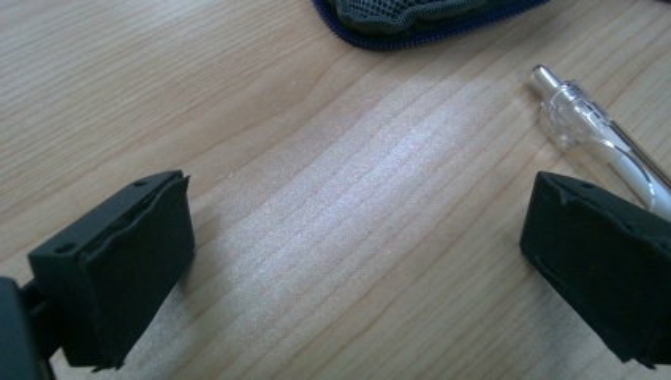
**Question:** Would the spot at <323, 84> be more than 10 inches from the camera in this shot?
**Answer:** no

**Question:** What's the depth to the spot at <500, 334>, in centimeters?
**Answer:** 8.9 centimeters, roughly.

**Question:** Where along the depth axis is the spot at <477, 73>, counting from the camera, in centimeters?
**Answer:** 12.2 centimeters, roughly.

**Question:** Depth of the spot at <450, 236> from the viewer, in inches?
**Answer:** 3.9 inches from the camera.

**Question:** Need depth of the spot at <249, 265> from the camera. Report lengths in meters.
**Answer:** 0.095 meters from the camera.

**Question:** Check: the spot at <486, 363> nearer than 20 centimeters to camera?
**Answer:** yes

